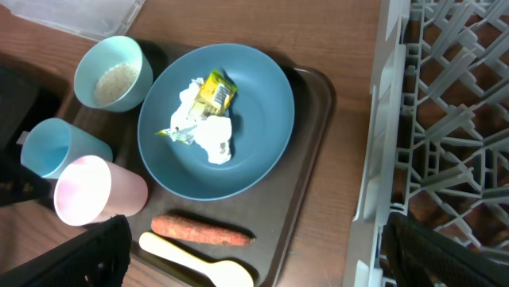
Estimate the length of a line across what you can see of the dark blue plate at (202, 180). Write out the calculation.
Actual size: about 20.0 cm
Edge pixels: (157, 180), (274, 62)
Size in the image = sqrt((274 - 157)^2 + (180 - 62)^2) = 166 px
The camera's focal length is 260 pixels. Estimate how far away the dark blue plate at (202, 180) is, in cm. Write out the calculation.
Depth = focal length * actual size / size in the image = 260 * 20.0 / 166 = 31.3 cm
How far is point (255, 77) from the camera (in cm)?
34.8
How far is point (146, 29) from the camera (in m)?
0.453
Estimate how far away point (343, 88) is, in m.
0.335
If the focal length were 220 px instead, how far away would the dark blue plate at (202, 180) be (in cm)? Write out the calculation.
Depth = focal length * actual size / size in the image = 220 * 20.0 / 166 = 26.5 cm
